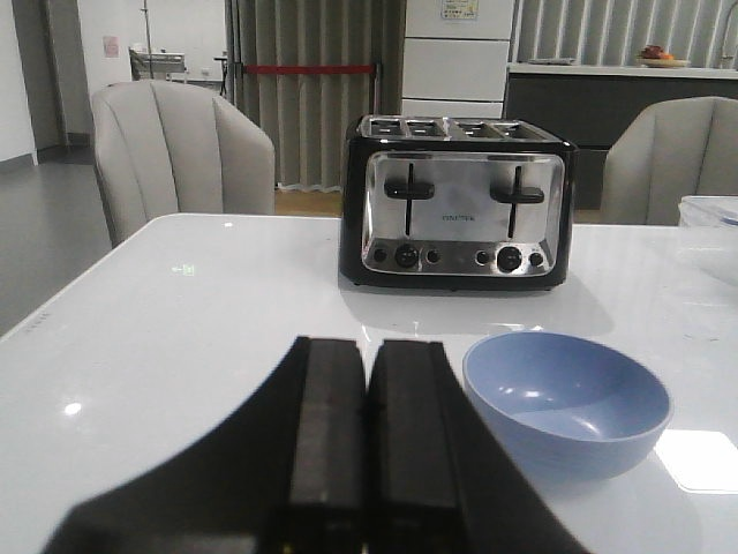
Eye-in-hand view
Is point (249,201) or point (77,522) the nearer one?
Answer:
point (77,522)
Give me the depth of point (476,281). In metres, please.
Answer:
0.64 metres
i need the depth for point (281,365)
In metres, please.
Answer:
0.10 metres
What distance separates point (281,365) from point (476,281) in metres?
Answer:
0.55 metres
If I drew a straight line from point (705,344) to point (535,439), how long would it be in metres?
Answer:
0.32 metres
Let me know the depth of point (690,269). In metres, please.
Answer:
0.75 metres
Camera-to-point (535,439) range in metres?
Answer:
0.34 metres
